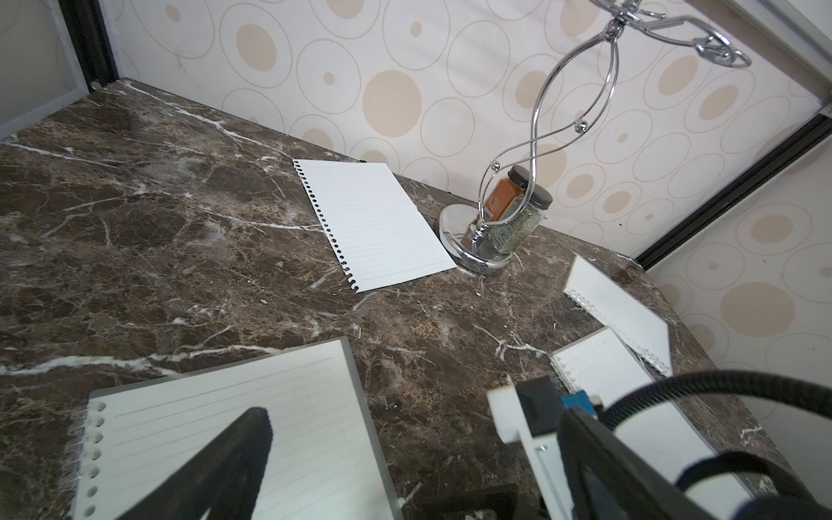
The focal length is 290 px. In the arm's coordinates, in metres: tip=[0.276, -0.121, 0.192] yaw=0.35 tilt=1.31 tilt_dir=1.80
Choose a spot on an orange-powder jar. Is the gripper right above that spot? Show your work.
Orange-powder jar: at (506, 198)
Where the gripper would land: (313, 514)
Gap right in the picture ≈ 0.199 m
Gap up in the picture ≈ 0.367 m
Picture right, in the arm's axes = (cos(yaw), sin(yaw)) = (cos(0.35), sin(0.35)) = (0.939, 0.343)
Picture up, in the arm's axes = (-sin(yaw), cos(yaw)) = (-0.343, 0.939)
Move = gap right × picture right + gap up × picture up = 0.199 × (0.939, 0.343) + 0.367 × (-0.343, 0.939) = (0.061, 0.413) m
Goal = tip + move = (0.276, -0.121) + (0.061, 0.413) = (0.337, 0.292) m
Distance to move = √(0.061² + 0.413²) = 0.417 m
Lined up (within 0.02 m)? 0.417 ≥ 0.02, so no
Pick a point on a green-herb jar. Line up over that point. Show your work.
Green-herb jar: at (517, 228)
Where the gripper would land: (313, 514)
Gap right in the picture ≈ 0.217 m
Gap up in the picture ≈ 0.323 m
Picture right, in the arm's axes = (cos(yaw), sin(yaw)) = (cos(0.35), sin(0.35)) = (0.939, 0.343)
Picture up, in the arm's axes = (-sin(yaw), cos(yaw)) = (-0.343, 0.939)
Move = gap right × picture right + gap up × picture up = 0.217 × (0.939, 0.343) + 0.323 × (-0.343, 0.939) = (0.093, 0.378) m
Goal = tip + move = (0.276, -0.121) + (0.093, 0.378) = (0.369, 0.257) m
Distance to move = √(0.093² + 0.378²) = 0.389 m
Lined up before the move (within 0.02 m)? 0.389 ≥ 0.02, so no
